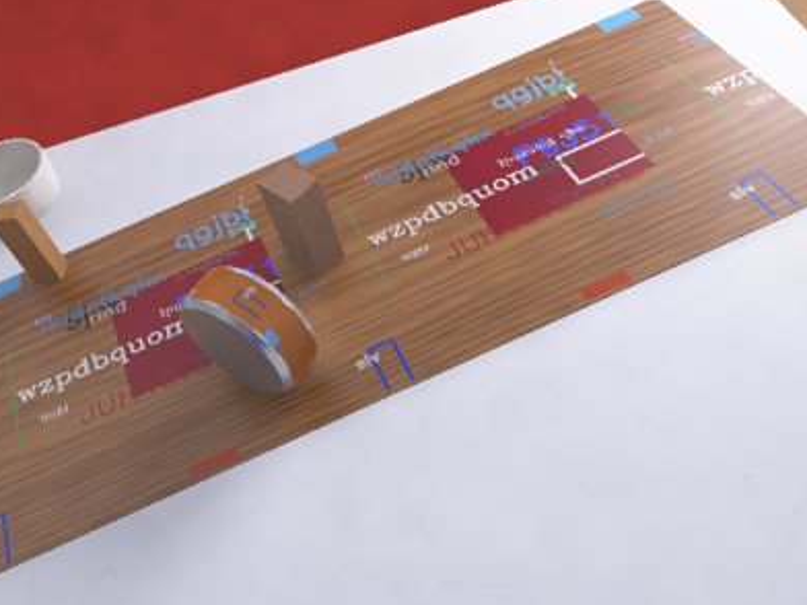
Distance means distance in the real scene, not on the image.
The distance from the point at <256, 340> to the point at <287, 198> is 10.8 cm.
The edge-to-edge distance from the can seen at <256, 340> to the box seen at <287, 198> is 6.1 cm.
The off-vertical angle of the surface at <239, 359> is 0°.
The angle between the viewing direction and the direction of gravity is 41°.
